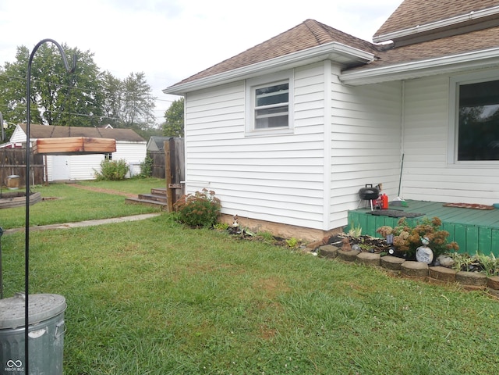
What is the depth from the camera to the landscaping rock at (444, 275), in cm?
381.3
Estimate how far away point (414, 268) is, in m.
3.949
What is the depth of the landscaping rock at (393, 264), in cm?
420.3
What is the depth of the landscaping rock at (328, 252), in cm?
485.2
